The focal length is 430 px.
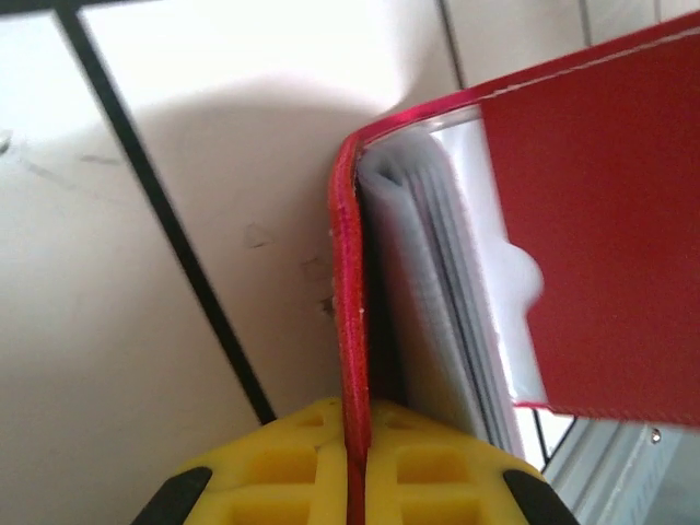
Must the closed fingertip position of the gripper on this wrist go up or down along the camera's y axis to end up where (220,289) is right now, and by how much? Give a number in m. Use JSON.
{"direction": "up", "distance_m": 0.029}

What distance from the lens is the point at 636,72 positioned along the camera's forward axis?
8.4 centimetres

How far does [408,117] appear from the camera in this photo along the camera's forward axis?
4.04 inches

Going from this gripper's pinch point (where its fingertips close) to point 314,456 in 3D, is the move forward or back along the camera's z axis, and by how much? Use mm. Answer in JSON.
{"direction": "back", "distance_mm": 25}

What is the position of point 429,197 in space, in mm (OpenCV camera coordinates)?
(14, -12, 76)

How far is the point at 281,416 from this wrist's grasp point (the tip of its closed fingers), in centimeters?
1.8

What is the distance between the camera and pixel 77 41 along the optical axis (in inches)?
2.77

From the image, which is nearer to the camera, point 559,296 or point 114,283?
point 114,283

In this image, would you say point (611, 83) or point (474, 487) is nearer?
point (474, 487)

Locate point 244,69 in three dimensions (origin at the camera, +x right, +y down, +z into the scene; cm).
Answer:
(-2.1, -4.0, 8.9)

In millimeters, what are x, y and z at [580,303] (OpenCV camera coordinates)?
(59, 10, 110)

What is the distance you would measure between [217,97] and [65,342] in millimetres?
53

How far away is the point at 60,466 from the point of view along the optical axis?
7.3 cm

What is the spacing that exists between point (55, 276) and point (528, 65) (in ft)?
0.540

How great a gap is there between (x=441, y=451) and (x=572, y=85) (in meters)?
0.078

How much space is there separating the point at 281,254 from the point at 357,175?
0.086 ft

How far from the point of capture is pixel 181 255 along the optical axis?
8.3 cm

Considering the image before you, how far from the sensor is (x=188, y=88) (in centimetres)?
8.2

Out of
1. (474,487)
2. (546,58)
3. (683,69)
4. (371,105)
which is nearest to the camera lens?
(474,487)

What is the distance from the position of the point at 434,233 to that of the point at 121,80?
0.061 metres

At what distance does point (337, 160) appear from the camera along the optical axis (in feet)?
0.337

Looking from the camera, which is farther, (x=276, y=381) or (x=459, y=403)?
(x=276, y=381)

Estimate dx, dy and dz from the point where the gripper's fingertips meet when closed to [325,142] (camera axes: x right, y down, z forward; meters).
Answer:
(-0.007, -0.063, 0.010)

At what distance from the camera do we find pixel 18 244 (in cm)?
6.7

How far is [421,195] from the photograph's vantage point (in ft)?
0.250

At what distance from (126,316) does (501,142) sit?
89 mm

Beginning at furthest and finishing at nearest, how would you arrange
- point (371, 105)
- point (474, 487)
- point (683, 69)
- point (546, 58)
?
point (546, 58), point (371, 105), point (683, 69), point (474, 487)
